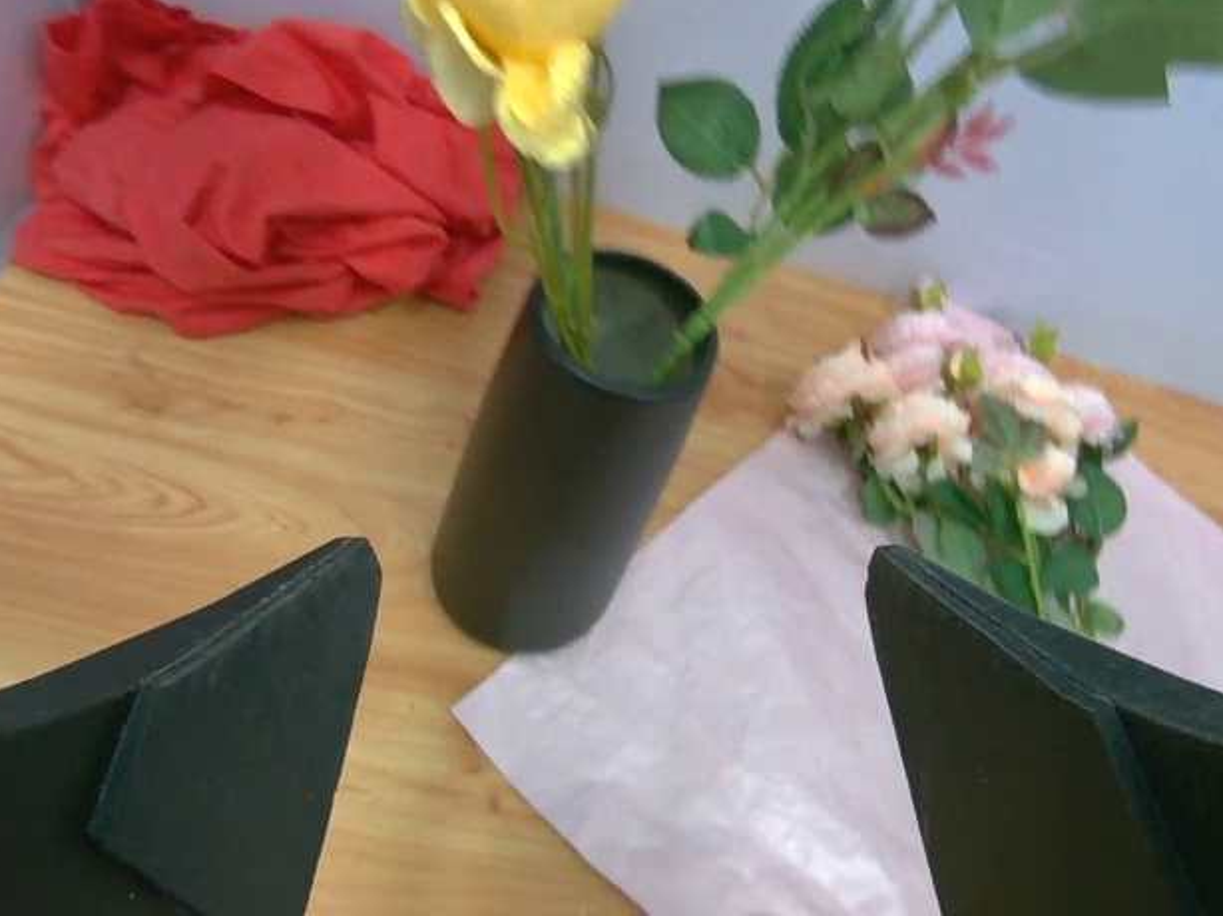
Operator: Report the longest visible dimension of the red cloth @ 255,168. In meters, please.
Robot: 0.293 meters
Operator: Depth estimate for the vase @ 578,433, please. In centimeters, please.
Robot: 30.3 centimeters
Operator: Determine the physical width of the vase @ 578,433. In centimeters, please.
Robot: 7.8 centimeters
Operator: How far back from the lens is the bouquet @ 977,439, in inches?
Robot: 21.8 inches
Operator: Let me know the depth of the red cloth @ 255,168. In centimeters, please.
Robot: 47.2 centimeters
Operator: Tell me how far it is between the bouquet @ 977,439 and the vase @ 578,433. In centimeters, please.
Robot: 34.9 centimeters
